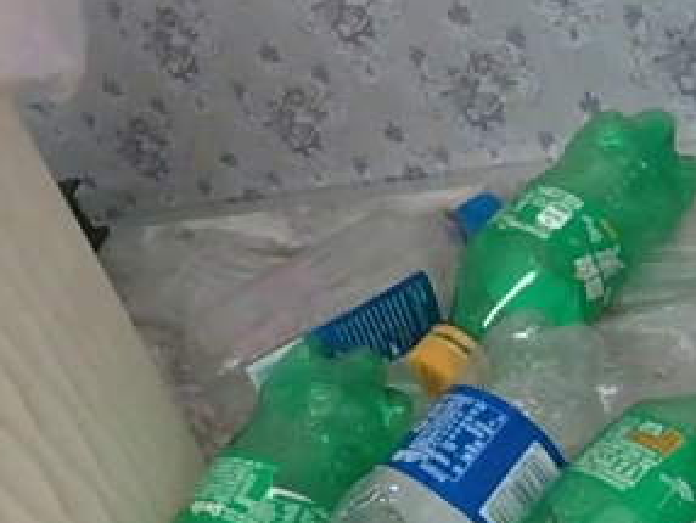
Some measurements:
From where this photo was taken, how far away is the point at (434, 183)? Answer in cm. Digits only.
57.5

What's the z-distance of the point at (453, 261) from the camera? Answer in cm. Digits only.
43.5

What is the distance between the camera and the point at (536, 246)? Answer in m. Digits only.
0.390

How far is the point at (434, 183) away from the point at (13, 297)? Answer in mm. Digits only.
333

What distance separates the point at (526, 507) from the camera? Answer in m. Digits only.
0.317

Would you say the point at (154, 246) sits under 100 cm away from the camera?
Yes.

